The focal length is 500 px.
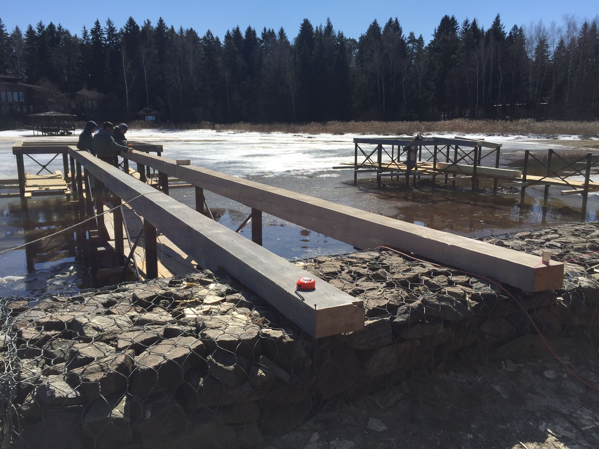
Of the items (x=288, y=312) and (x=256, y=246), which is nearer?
(x=288, y=312)

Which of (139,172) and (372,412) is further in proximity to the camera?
(139,172)

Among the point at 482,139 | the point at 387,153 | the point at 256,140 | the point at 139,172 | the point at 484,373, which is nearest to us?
the point at 484,373

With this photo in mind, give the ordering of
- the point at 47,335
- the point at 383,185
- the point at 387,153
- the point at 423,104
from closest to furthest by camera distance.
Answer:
the point at 47,335 → the point at 383,185 → the point at 387,153 → the point at 423,104

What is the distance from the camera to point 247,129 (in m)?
51.2

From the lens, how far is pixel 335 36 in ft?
248

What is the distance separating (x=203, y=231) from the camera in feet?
12.2

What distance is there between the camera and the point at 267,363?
7.63 feet

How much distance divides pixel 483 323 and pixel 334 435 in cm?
123

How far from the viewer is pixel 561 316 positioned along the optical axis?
10.6 feet

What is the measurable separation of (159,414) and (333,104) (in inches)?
2611

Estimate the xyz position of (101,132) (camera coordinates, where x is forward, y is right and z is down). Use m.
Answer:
(9.99, -4.00, -1.86)

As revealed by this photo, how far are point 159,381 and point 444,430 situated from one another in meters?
1.43

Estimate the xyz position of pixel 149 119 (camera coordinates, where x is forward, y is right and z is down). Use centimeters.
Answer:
(6234, -1890, -1318)

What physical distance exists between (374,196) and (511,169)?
13.6 ft

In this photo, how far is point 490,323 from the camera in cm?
307

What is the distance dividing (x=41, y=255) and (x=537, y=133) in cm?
3752

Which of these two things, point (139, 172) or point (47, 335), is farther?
point (139, 172)

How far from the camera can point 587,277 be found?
353cm

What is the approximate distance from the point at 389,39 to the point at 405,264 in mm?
67622

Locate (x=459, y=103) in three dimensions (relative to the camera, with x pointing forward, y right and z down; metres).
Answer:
(61.75, 20.00, -15.04)

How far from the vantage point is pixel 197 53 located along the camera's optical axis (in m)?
70.2

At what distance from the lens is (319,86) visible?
66250 millimetres
